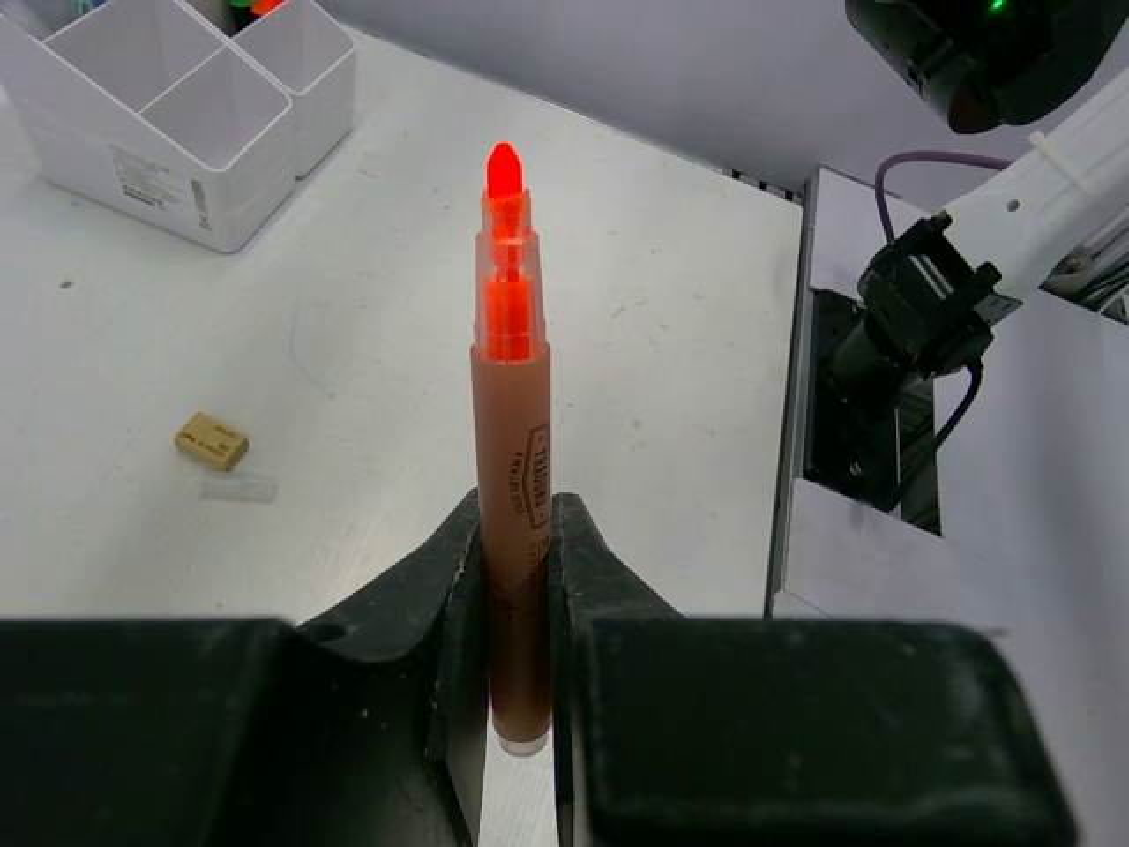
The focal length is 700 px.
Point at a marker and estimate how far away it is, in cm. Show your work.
Pixel: (512, 348)
Endpoints: (477, 449), (549, 449)
Size in the image = 549 − 477 = 72 px
True size ≈ 1.0 cm
Distance = focal length × true size / size in the image = 700 × 1.0 / 72 = 9.7 cm
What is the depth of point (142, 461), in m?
0.382
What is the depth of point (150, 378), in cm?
41.1
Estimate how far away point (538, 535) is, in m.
0.107
